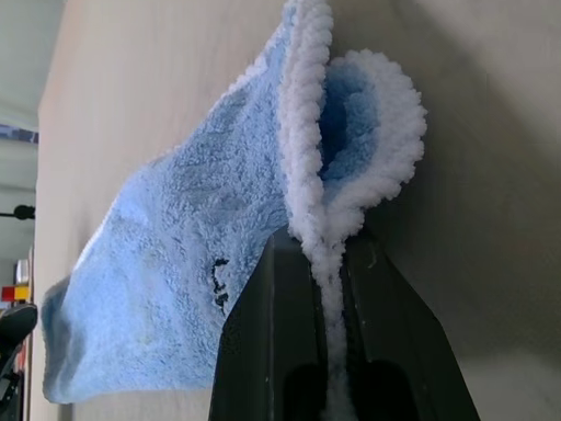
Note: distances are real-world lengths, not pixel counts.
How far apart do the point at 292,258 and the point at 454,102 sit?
4.7 centimetres

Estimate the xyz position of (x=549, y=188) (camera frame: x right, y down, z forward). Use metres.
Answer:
(0.045, -0.004, 0.073)

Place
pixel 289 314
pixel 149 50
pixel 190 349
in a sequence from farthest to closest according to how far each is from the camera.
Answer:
pixel 149 50 → pixel 190 349 → pixel 289 314

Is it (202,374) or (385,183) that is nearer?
(385,183)

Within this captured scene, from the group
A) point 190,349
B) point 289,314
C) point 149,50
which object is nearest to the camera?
point 289,314

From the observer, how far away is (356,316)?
0.211 feet

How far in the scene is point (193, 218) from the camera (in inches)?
5.01

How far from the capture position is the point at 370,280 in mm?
68

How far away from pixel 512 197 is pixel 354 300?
0.119 ft

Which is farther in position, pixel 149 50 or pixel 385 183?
pixel 149 50

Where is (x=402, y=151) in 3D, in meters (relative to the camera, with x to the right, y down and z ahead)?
(0.023, -0.011, 0.082)

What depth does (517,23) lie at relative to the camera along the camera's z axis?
7.7 centimetres

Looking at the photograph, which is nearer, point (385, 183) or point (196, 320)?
point (385, 183)

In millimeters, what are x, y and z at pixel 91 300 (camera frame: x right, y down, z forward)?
(-112, 54, 254)

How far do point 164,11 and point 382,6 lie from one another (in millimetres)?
180

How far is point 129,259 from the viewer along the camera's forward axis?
0.617 feet

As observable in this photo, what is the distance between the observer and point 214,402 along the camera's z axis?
58 millimetres

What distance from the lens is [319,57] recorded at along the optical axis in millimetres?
90

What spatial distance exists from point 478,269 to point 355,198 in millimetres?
28

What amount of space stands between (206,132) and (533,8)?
90 mm

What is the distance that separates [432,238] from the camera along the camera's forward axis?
91mm

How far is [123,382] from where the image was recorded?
0.700 feet

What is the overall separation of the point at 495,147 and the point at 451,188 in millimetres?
12
